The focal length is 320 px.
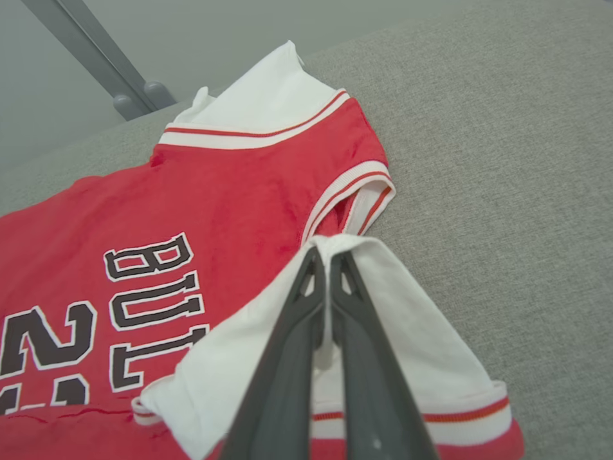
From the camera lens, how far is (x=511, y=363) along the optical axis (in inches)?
5.62

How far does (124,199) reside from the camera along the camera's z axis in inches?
9.42

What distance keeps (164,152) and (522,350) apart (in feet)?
0.854

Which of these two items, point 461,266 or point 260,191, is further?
point 260,191

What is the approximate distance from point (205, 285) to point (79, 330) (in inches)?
3.42

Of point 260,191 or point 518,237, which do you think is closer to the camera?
point 518,237

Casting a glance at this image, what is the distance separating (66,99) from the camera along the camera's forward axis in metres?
0.588

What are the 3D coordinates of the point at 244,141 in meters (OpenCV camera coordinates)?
(-0.046, -0.066, 0.239)

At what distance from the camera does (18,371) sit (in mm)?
196

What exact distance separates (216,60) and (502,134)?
0.541 meters

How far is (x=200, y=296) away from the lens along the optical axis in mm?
190

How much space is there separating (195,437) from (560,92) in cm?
29.7

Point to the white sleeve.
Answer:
(395, 299)

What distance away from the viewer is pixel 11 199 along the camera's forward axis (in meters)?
0.299

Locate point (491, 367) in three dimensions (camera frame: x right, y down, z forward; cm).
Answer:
(8.6, 6.4, 14.4)

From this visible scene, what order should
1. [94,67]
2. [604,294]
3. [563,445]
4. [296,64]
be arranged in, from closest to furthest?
[563,445] < [604,294] < [296,64] < [94,67]

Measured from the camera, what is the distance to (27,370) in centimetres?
19.5

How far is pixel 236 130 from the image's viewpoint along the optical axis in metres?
0.243

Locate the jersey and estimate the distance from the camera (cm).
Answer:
(269, 183), 21.6 cm
